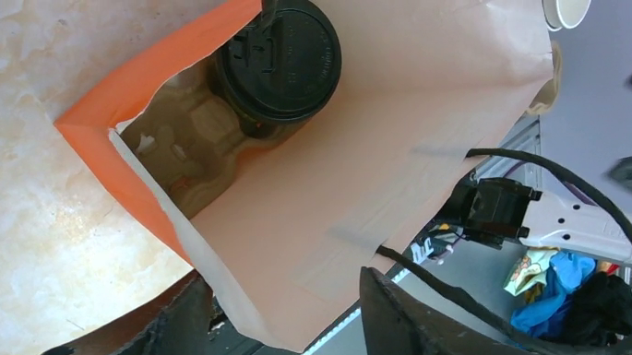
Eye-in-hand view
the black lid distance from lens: 0.27 m
